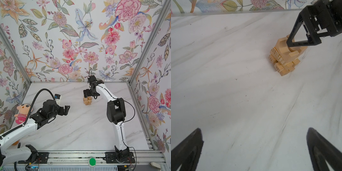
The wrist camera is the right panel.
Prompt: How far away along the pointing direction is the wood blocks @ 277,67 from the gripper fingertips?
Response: It's 23.3 cm.

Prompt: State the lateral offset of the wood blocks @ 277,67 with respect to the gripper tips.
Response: 7.1 cm to the right.

